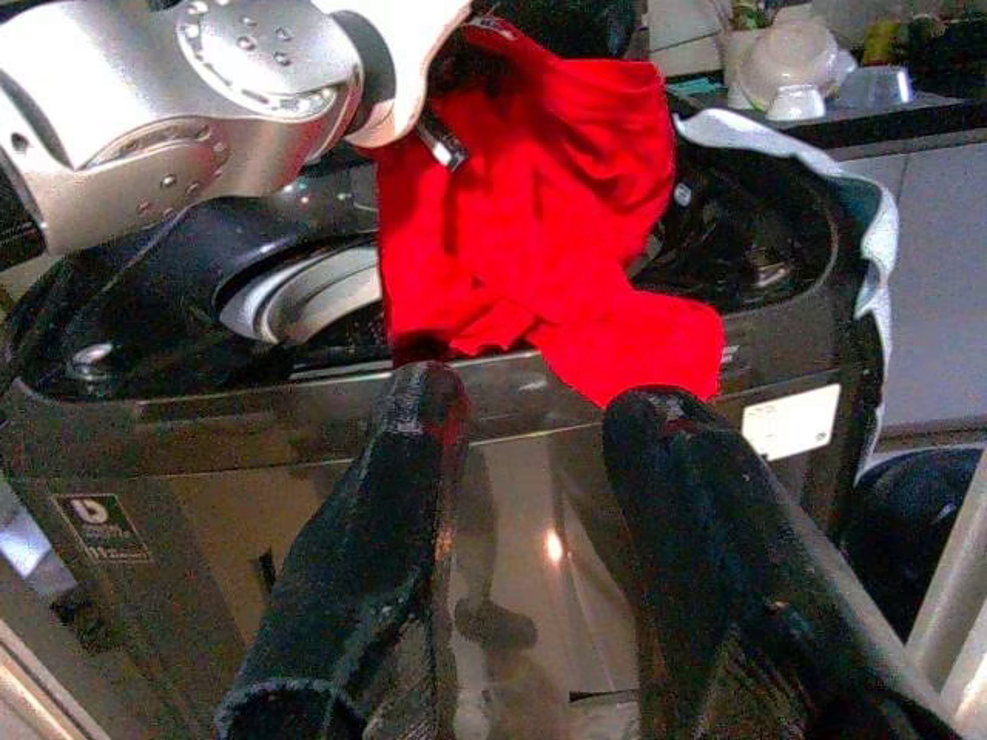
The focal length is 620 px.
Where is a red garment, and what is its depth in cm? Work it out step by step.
Position in the image: (509, 247)
Edge pixels: (533, 41), (557, 373)
Span in pixels = √((557 - 533)² + (373 - 41)²) = 333 px
Real span ≈ 17.6 cm
Depth = focal length · real span / span in pixels = 620 · 17.6 / 333 = 32.8 cm
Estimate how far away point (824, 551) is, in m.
0.062
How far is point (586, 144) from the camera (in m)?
0.355
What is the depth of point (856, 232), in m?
0.353
